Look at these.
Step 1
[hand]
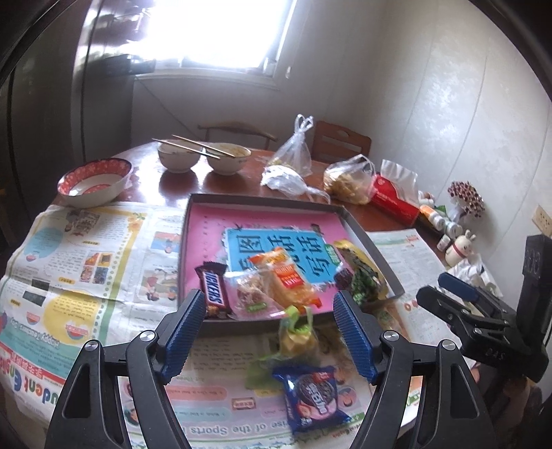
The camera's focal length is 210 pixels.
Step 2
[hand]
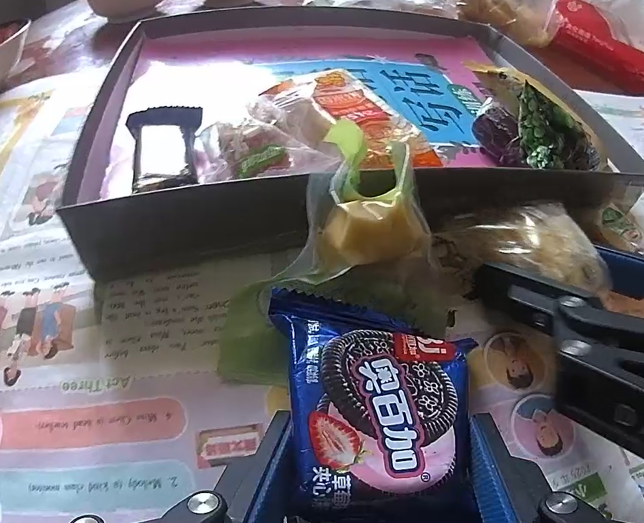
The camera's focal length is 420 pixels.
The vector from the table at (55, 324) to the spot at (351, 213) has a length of 12.2 centimetres.
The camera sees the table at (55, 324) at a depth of 14.2 centimetres.
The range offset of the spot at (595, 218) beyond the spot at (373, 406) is 7.4 centimetres.
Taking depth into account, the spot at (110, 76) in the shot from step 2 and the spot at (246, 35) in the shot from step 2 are 13.2 centimetres apart.
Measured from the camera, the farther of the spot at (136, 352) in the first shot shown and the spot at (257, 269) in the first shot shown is the spot at (257, 269) in the first shot shown.
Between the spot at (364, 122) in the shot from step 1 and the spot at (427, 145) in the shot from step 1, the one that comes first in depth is the spot at (427, 145) in the shot from step 1.
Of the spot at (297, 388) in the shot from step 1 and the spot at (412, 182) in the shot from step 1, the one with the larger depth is the spot at (412, 182) in the shot from step 1.
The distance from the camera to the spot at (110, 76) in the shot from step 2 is 20.7 centimetres.
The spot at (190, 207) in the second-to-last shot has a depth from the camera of 32.7 centimetres.
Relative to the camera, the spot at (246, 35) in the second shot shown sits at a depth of 30.1 centimetres.
